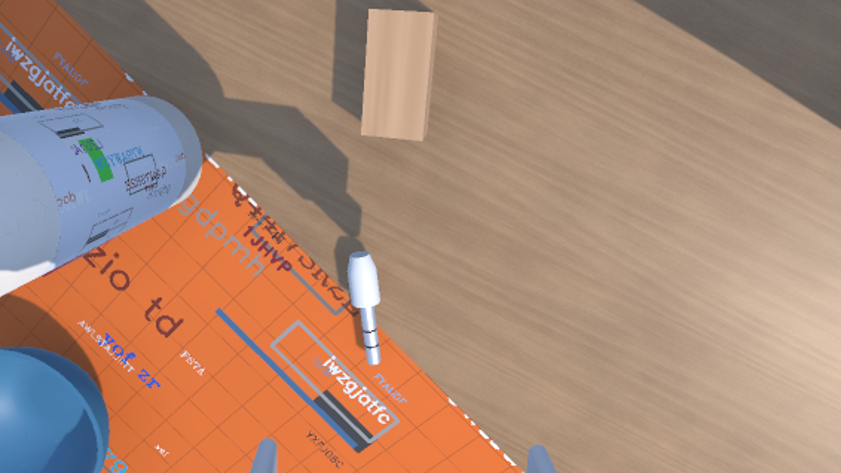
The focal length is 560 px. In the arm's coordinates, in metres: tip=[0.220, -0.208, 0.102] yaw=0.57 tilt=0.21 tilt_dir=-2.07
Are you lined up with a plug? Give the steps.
Plug: pixel (366, 299)
Where the gripper would land: (429, 319)
Offset right in the image ≈ -0.026 m
Offset up in the image ≈ 0.013 m
Image right, in the arm's axes = (cos(yaw), sin(yaw)) = (cos(0.57), sin(0.57)) = (0.842, 0.540)
Image up, in the arm's axes = (-sin(yaw), cos(yaw)) = (-0.540, 0.842)
Move = offset right × image right + offset up × image up = -0.026 × (0.842, 0.540) + 0.013 × (-0.540, 0.842) = (-0.029, -0.003) m
Goal = tip + move = (0.220, -0.208) + (-0.029, -0.003) = (0.191, -0.211) m
Length of the move = √((-0.029)² + (-0.003)²) = 0.029 m
Lined up (within 0.02 m)? 0.029 ≥ 0.02, so no
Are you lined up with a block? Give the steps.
Block: pixel (398, 73)
Where the gripper would land: (429, 319)
Offset right in the image ≈ -0.014 m
Offset up in the image ≈ 0.108 m
Image right, in the arm's axes = (cos(yaw), sin(yaw)) = (cos(0.57), sin(0.57)) = (0.842, 0.540)
Image up, in the arm's axes = (-sin(yaw), cos(yaw)) = (-0.540, 0.842)
Move = offset right × image right + offset up × image up = -0.014 × (0.842, 0.540) + 0.108 × (-0.540, 0.842) = (-0.070, 0.083) m
Goal = tip + move = (0.220, -0.208) + (-0.070, 0.083) = (0.150, -0.125) m
Length of the move = √((-0.070)² + 0.083²) = 0.109 m
Lined up (within 0.02 m)? 0.109 ≥ 0.02, so no
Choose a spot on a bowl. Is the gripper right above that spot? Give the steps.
Bowl: pixel (30, 423)
Where the gripper would land: (429, 319)
Offset right in the image ≈ -0.214 m
Offset up in the image ≈ -0.085 m
Image right, in the arm's axes = (cos(yaw), sin(yaw)) = (cos(0.57), sin(0.57)) = (0.842, 0.540)
Image up, in the arm's axes = (-sin(yaw), cos(yaw)) = (-0.540, 0.842)
Move = offset right × image right + offset up × image up = -0.214 × (0.842, 0.540) + (-0.085) × (-0.540, 0.842) = (-0.134, -0.187) m
Goal = tip + move = (0.220, -0.208) + (-0.134, -0.187) = (0.086, -0.395) m
Length of the move = √((-0.134)² + (-0.187)²) = 0.230 m
Lined up (within 0.02 m)? 0.230 ≥ 0.02, so no
